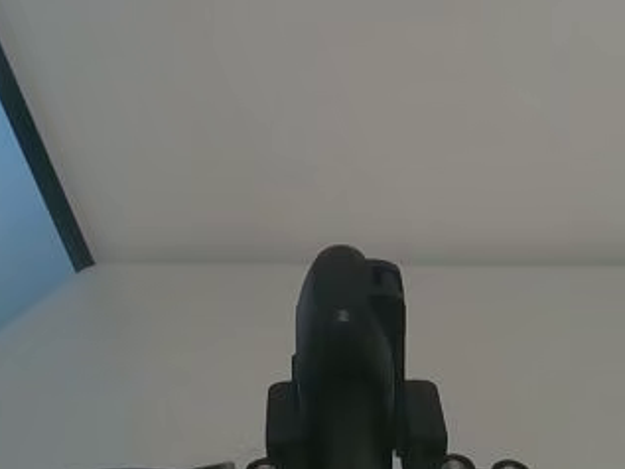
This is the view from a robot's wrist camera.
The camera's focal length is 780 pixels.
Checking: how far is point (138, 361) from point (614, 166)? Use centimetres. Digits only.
39.3
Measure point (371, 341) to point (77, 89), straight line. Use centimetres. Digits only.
67.5
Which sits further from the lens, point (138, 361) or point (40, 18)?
point (40, 18)
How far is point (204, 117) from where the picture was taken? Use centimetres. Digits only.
70.4
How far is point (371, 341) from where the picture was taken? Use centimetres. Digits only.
15.1
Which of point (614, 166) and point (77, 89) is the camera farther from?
point (77, 89)
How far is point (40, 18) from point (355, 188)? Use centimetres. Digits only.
34.5
